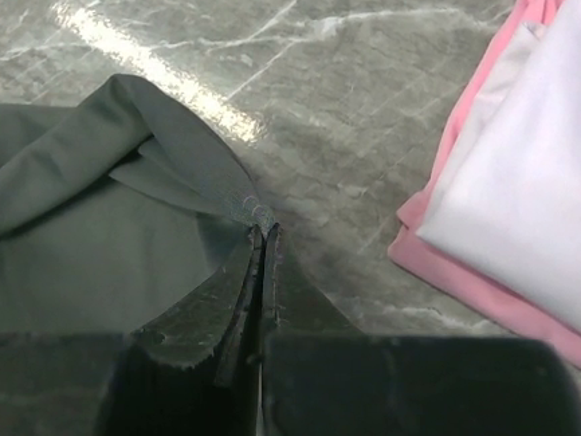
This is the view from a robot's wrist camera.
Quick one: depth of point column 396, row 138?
It's about 317 millimetres away.
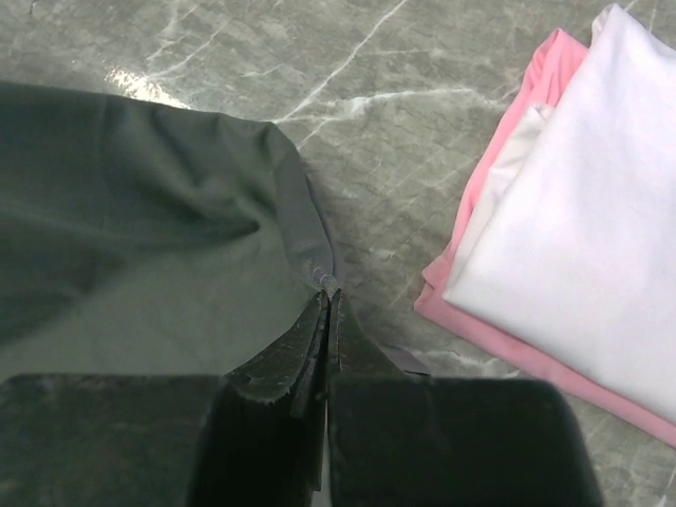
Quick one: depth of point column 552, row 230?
It's about 237 millimetres away.
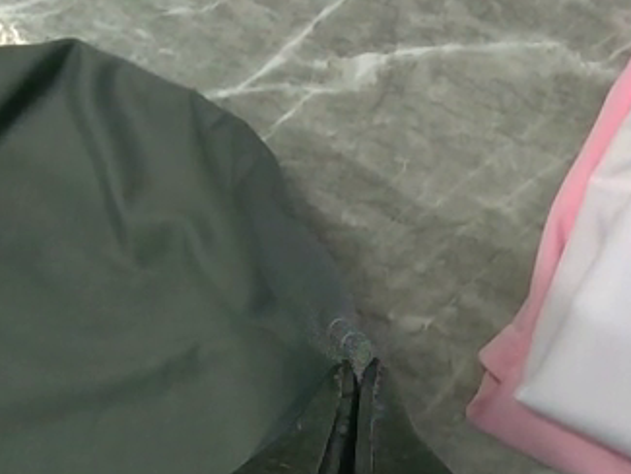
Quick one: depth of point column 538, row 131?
It's about 308 millimetres away.
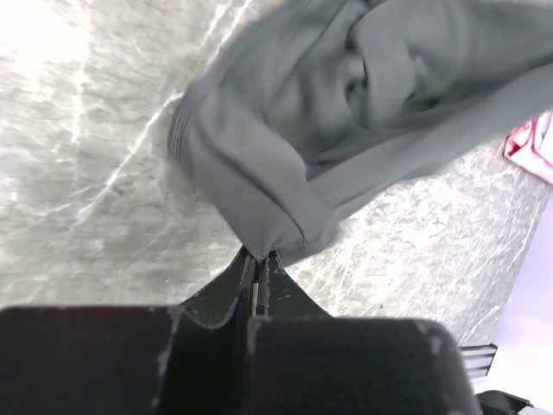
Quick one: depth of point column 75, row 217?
It's about 227 millimetres away.
